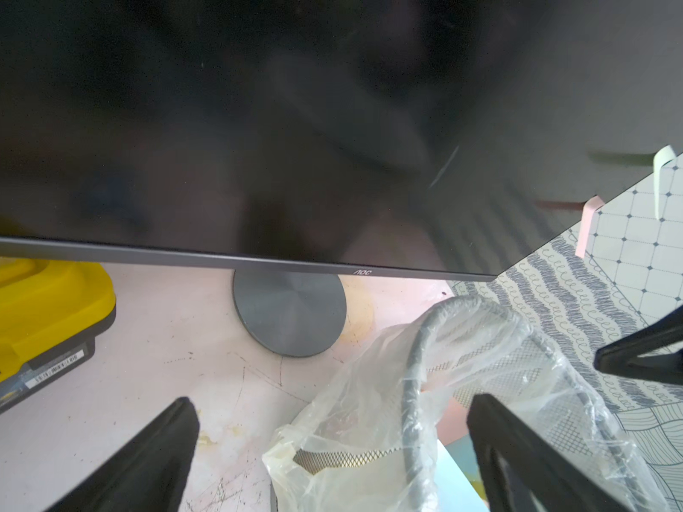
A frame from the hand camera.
Question: Can you tell how far the spot at pixel (613, 427) is from the camera (mm)? Just the number.
Answer: 252

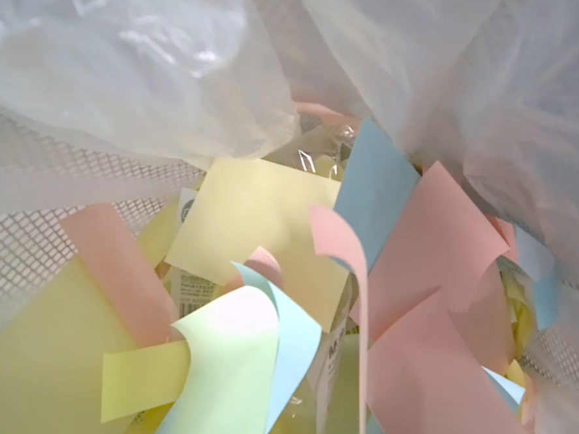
Question: Can you tell how far the spot at pixel (323, 153) is from the camera (mm)? Just the number.
Answer: 175

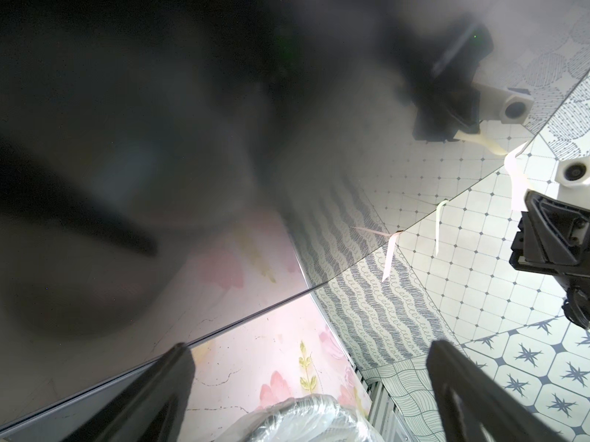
Question: Can you tell how far the spot at pixel (246, 342) is from the camera (mm)? Just the number.
Answer: 486

